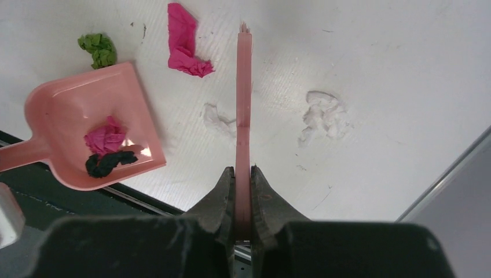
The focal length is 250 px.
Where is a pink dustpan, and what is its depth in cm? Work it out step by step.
Position in the image: (70, 104)
Opposite edges: (54, 80), (91, 189)
Size in the image = √((91 − 54)² + (189 − 80)²) = 115 px
Physical size ≈ 13.9 cm
Distance from the camera = focal length × physical size / size in the image = 250 × 13.9 / 115 = 30.2 cm
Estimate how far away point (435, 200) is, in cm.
41.3
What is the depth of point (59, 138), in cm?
31.7
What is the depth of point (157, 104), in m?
0.35
